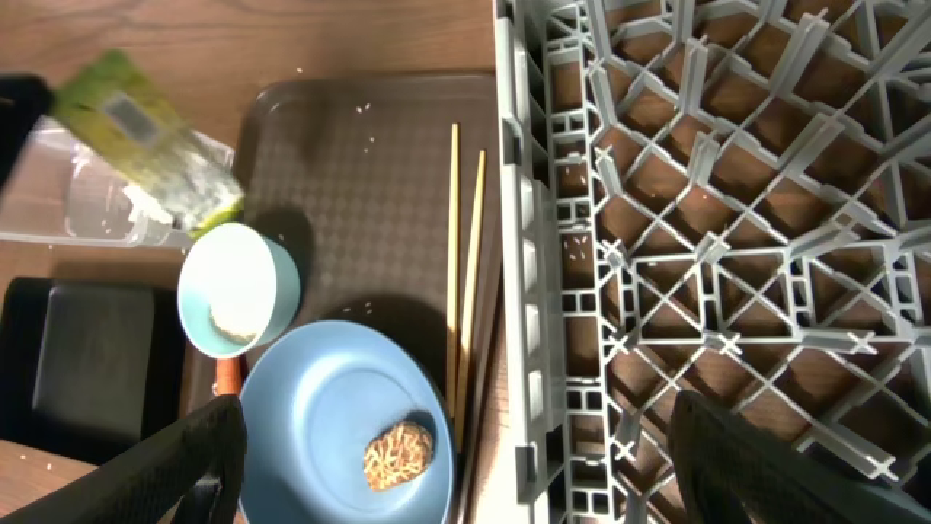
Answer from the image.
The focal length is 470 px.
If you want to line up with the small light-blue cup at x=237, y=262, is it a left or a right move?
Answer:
Left.
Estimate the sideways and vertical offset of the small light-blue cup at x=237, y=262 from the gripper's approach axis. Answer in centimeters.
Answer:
21.5 cm left, 11.8 cm down.
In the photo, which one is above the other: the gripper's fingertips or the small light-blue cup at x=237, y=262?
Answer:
The small light-blue cup at x=237, y=262.
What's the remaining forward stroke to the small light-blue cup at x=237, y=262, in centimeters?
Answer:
33.3 cm.
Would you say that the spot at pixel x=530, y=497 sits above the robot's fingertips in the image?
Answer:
No.
